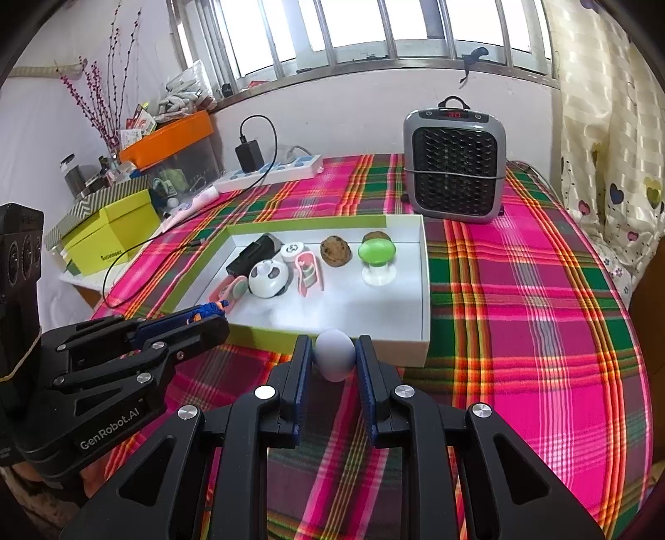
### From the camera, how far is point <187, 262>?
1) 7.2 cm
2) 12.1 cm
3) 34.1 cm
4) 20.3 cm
3

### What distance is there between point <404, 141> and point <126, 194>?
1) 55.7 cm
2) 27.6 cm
1

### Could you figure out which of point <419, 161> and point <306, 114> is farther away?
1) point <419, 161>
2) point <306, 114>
2

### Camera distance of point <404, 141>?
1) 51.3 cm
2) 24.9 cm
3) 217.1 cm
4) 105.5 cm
2

